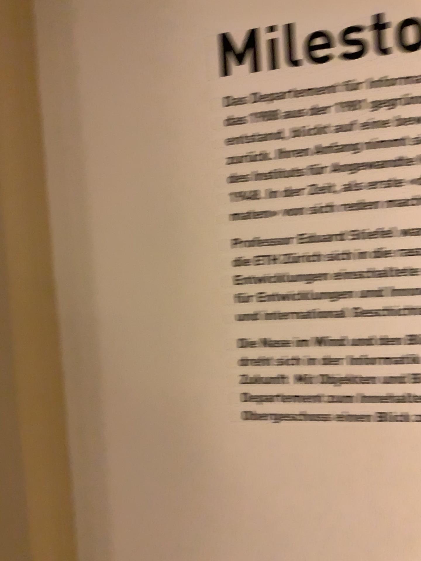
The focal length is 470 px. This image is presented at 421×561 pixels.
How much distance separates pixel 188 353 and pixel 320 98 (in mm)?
496

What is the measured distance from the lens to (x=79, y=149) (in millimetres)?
874

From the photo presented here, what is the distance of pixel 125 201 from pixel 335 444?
57cm

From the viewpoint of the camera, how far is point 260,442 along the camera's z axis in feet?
2.75

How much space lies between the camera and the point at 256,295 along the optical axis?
32.8 inches

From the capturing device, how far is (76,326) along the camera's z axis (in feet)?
2.94

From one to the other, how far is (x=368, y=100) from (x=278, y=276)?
1.07 ft

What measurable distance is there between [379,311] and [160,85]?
56 centimetres

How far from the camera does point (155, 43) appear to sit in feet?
2.73

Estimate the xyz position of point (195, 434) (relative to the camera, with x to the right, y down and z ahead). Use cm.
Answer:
(-3, 29, 86)

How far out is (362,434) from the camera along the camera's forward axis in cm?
80

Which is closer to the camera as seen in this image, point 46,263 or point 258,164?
point 258,164

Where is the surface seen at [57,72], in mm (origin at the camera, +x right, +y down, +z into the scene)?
(-283, -375, 873)

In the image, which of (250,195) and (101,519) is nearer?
(250,195)

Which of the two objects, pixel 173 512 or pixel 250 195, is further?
pixel 173 512

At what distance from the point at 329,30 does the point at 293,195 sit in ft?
0.90

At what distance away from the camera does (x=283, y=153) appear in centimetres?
81

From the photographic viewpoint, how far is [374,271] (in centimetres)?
95

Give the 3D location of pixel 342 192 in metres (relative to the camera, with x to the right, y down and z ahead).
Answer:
(0.22, -0.14, 0.79)

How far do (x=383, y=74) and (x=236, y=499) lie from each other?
0.78 meters

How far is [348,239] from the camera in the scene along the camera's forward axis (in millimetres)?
806
